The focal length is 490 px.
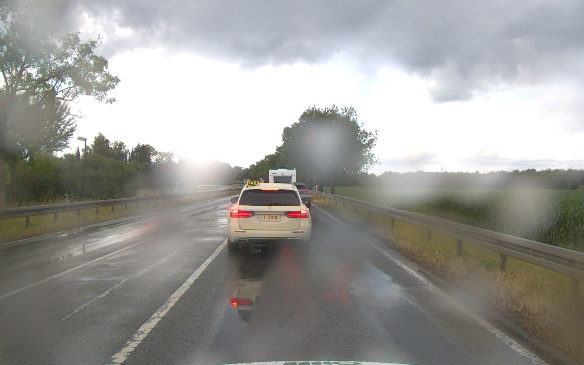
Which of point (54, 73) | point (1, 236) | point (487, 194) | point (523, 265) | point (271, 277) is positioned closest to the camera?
point (271, 277)

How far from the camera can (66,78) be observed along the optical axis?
26494 mm

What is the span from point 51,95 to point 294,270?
58.3 feet

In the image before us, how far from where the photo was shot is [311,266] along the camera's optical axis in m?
9.13

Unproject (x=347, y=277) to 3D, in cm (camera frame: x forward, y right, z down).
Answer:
(803, 82, 152)

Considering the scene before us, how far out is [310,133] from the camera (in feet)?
204

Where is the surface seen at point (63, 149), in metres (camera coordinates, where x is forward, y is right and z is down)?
(60.82, -28.89, -3.53)

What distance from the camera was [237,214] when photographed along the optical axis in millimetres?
9965

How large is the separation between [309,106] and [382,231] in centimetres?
4910

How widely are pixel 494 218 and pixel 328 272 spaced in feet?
66.0

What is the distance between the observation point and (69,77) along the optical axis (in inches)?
1023

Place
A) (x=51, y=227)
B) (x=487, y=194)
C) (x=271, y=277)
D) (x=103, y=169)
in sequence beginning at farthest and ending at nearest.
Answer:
(x=103, y=169)
(x=487, y=194)
(x=51, y=227)
(x=271, y=277)

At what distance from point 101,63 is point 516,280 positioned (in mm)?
22850

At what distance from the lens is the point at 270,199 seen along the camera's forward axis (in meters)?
9.92

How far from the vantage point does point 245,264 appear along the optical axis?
9.62 meters

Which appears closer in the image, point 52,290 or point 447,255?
point 52,290

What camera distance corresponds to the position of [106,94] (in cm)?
2699

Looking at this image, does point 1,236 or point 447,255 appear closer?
point 447,255

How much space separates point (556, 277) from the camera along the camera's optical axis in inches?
288

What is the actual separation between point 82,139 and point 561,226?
29.2 metres

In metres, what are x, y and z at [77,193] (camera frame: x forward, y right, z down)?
(51.35, -22.91, 1.39)

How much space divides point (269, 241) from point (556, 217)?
14.7 m

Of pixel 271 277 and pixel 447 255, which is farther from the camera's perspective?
pixel 447 255
